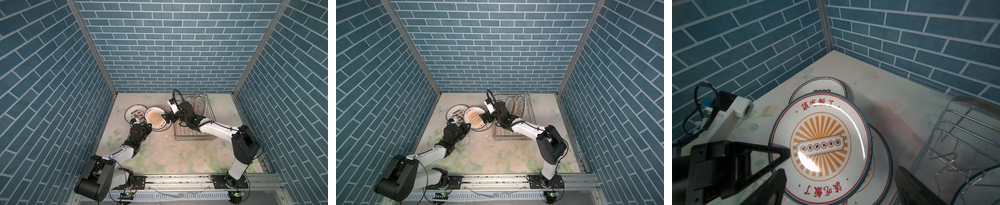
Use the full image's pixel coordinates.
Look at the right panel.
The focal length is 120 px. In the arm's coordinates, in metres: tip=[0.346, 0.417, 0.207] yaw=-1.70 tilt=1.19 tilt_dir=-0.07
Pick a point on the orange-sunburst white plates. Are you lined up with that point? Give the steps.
Orange-sunburst white plates: at (820, 147)
Going straight down, the gripper lands at: (848, 192)
Gap right in the image ≈ -0.043 m
Gap up in the image ≈ 0.062 m
Image right, in the arm's axes = (cos(yaw), sin(yaw)) = (cos(-1.70), sin(-1.70)) = (-0.129, -0.992)
Image up, in the arm's axes = (-sin(yaw), cos(yaw)) = (0.992, -0.129)
Move = gap right × image right + gap up × image up = -0.043 × (-0.129, -0.992) + 0.062 × (0.992, -0.129) = (0.067, 0.035) m
Goal = tip + move = (0.346, 0.417) + (0.067, 0.035) = (0.413, 0.452) m
Length of the move = √(0.067² + 0.035²) = 0.076 m
Lined up (within 0.02 m)? 0.076 ≥ 0.02, so no
